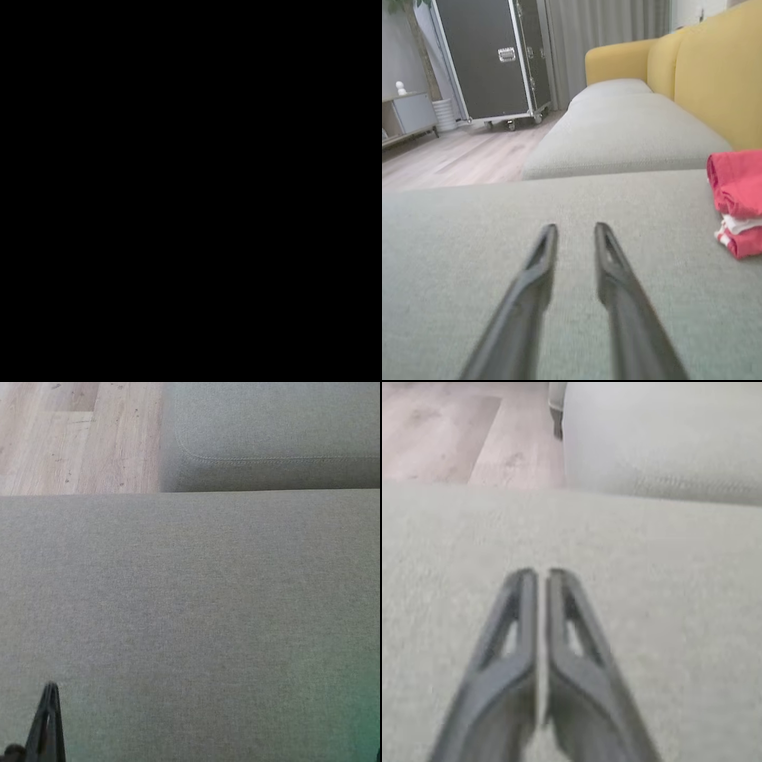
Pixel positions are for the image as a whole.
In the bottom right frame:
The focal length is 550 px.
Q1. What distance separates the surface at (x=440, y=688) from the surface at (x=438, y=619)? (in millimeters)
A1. 50

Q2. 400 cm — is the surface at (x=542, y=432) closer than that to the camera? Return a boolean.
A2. True

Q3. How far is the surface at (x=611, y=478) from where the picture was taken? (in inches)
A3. 28.0

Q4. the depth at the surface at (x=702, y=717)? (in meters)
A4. 0.238

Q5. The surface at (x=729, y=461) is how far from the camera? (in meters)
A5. 0.682

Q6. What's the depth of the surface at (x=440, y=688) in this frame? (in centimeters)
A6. 23.4

